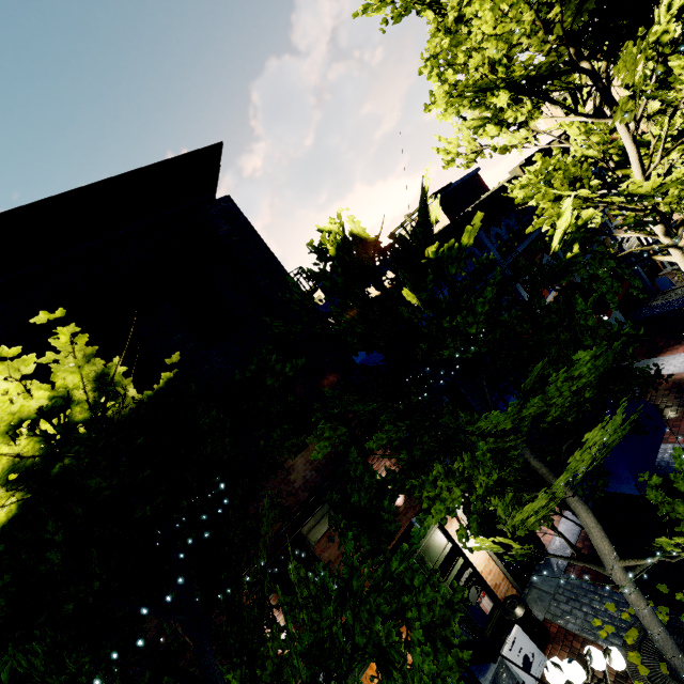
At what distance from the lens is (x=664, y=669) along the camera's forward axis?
6.52m

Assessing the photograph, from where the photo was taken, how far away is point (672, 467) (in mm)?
9695

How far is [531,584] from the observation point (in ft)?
31.1

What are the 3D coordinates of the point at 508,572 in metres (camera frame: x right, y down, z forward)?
(4.60, 6.37, 9.46)

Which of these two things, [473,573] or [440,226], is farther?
[440,226]

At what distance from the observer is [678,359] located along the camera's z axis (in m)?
13.1

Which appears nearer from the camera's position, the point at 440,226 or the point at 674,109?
the point at 674,109

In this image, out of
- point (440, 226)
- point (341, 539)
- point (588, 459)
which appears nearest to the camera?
point (341, 539)

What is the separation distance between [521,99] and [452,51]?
2.41m

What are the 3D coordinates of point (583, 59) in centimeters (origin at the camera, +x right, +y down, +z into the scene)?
(674, -791, 957)

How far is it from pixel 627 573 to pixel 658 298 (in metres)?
17.0

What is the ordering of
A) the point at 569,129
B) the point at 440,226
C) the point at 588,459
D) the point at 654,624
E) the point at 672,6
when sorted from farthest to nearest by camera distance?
the point at 440,226
the point at 569,129
the point at 672,6
the point at 654,624
the point at 588,459

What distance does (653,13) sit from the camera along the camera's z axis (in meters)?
9.67

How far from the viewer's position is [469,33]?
9.37 metres

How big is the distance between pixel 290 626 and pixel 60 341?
3078mm

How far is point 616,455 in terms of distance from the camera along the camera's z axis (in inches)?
258

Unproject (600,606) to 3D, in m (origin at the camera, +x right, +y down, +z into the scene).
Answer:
(6.06, 6.21, 8.03)

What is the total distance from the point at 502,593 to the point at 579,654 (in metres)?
1.71

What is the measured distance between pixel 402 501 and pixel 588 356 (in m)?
5.72

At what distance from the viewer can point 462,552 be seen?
28.4ft

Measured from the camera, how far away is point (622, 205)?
10.1m

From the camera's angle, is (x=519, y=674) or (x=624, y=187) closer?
(x=519, y=674)

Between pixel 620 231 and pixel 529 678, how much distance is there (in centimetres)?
2046
